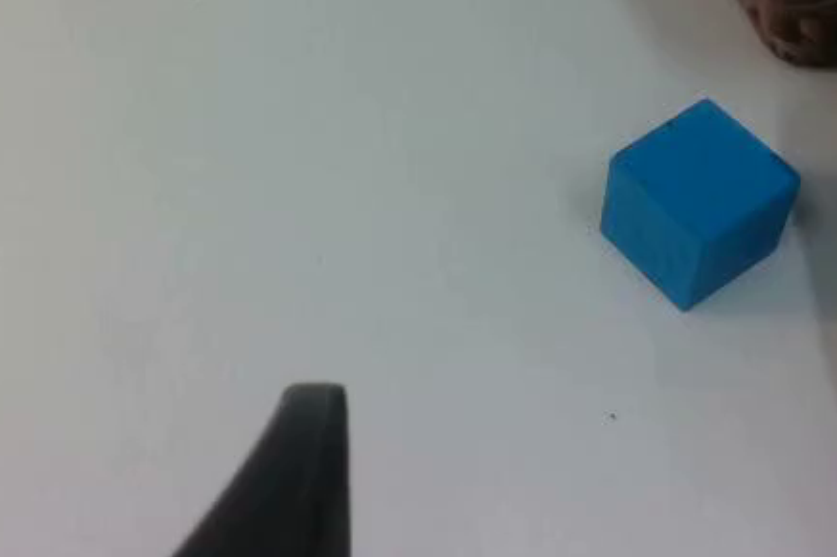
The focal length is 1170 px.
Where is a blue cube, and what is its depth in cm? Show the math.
Pixel: (698, 205)
Edge pixels: (632, 264), (757, 140)
Size in pixels = sqrt((757 - 632)**2 + (264 - 140)**2) = 176 px
True size ~ 6.7 cm
Depth = focal length * true size / size in pixels = 1170 * 6.7 / 176 = 44.5 cm
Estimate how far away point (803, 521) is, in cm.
39.4
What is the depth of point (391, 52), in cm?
54.6
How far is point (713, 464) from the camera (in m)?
0.409
